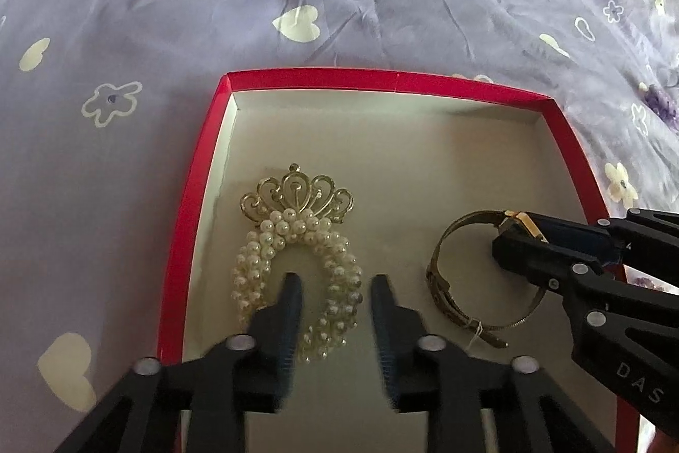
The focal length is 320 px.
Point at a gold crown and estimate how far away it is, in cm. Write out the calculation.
Position in the image: (297, 191)
Edges: (244, 195), (349, 192)
Size in the image = √((349 - 244)² + (195 - 192)²) = 105 px
Real size ≈ 4.9 cm
Distance from the camera = focal length · real size / size in the image = 320 · 4.9 / 105 = 14.9 cm
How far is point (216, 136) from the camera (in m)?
0.147
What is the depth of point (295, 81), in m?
0.165
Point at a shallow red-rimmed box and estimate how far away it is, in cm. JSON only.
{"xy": [288, 78], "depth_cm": 16.4}
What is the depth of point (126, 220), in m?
0.126
